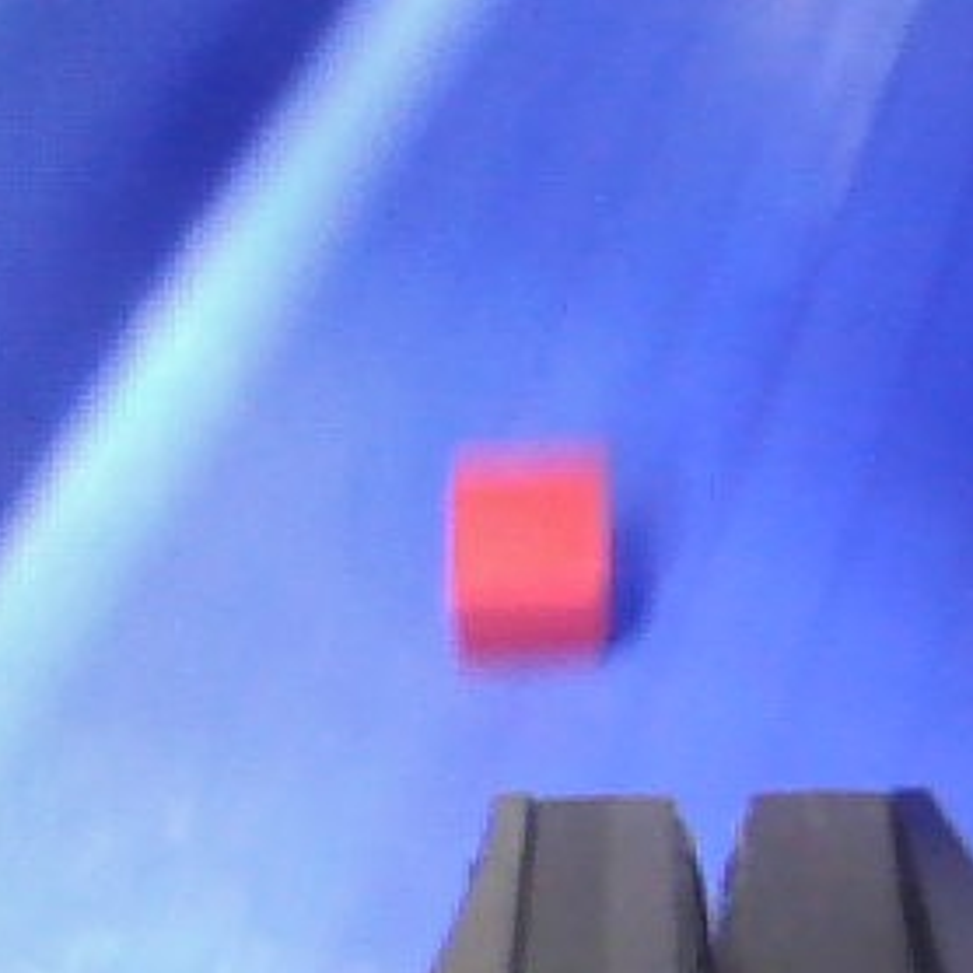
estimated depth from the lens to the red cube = 39 cm
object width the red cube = 4 cm
